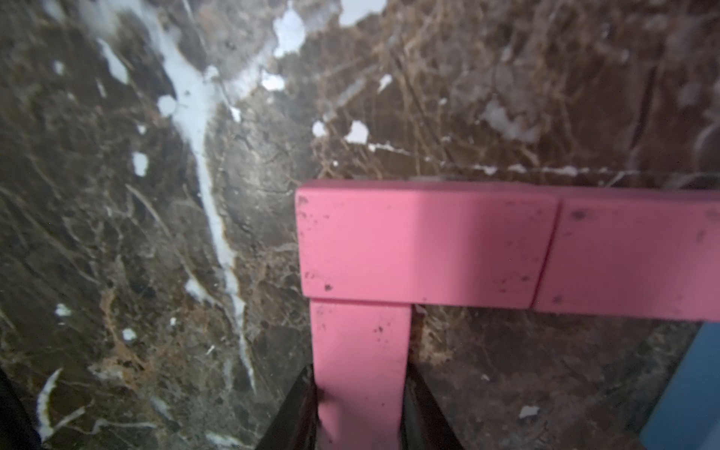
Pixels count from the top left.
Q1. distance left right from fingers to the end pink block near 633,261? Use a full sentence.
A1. The lateral move that lines the hand up with the end pink block near 633,261 is 6.5 cm right.

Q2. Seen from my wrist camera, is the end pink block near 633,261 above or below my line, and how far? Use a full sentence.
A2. In the gripper's frame, the end pink block near 633,261 sits relative to its pointing line, up or down, at 5.5 cm up.

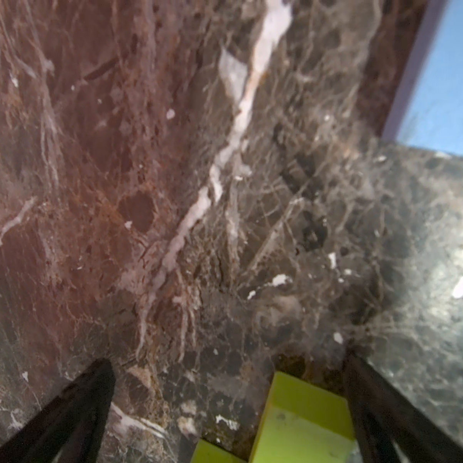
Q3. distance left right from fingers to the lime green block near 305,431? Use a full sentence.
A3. The lateral move that lines the hand up with the lime green block near 305,431 is 2.7 cm right.

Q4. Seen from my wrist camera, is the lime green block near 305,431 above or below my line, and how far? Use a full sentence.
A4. In the gripper's frame, the lime green block near 305,431 sits relative to its pointing line, up or down, at 1.5 cm down.

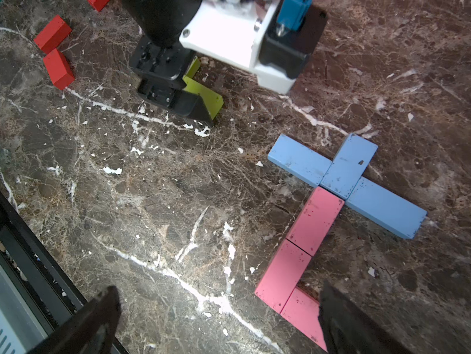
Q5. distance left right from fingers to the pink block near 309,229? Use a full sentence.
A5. The lateral move that lines the hand up with the pink block near 309,229 is 9.1 cm right.

